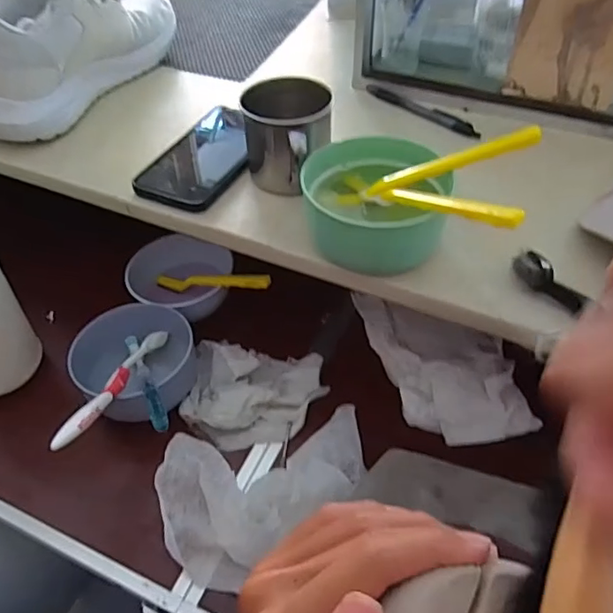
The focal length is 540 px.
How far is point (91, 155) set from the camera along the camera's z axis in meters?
0.54

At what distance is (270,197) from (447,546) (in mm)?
340

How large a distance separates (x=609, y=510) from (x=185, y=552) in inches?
12.72

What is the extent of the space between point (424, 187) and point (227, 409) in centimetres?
25.0

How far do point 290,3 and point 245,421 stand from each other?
0.59 meters

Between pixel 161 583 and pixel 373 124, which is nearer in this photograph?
pixel 161 583

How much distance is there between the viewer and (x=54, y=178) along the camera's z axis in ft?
1.67

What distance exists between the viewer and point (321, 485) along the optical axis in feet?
1.42

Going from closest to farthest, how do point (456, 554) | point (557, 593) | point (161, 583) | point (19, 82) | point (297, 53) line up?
1. point (557, 593)
2. point (456, 554)
3. point (161, 583)
4. point (19, 82)
5. point (297, 53)

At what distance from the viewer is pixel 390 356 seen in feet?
1.73

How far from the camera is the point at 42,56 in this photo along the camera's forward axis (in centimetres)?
50.5

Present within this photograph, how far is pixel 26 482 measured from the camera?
0.47 metres

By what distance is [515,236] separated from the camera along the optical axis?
1.731ft

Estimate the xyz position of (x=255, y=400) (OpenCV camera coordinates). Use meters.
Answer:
(-0.046, 0.085, 0.489)

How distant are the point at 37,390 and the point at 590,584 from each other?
1.664ft

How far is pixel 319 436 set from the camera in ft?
1.55

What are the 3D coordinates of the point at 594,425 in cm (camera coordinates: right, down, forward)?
(9.8, 4.0, 18.3)

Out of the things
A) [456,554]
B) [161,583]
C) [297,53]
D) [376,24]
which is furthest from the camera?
[297,53]

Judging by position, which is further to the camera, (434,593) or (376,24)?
(376,24)

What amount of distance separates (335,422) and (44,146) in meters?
0.39

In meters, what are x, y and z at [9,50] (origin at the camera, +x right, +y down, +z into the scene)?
(-0.266, -0.228, 0.482)

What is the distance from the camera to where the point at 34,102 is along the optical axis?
1.687 ft

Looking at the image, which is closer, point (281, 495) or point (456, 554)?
point (456, 554)
